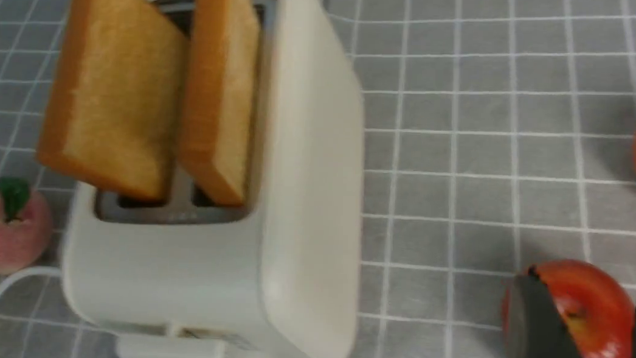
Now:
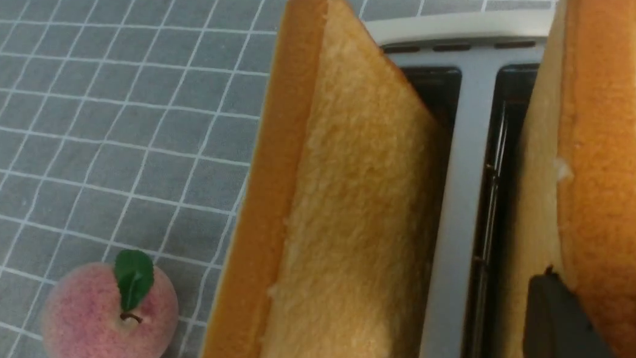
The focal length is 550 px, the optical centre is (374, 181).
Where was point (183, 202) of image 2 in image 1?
hidden
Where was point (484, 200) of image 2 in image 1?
hidden
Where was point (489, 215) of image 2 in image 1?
hidden
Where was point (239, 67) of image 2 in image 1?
hidden
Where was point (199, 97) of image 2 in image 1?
hidden
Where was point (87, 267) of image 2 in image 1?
out of view
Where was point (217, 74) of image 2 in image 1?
hidden
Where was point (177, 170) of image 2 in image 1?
hidden
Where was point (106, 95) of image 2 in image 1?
out of view
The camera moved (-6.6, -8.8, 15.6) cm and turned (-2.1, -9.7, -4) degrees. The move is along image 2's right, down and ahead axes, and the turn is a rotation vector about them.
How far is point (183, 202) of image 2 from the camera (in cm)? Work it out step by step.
Same point in image 1: hidden, so can't triangulate
Estimated depth ≈ 42.6 cm
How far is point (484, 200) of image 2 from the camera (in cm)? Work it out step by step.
Same point in image 1: hidden, so can't triangulate
Estimated depth ≈ 18.7 cm
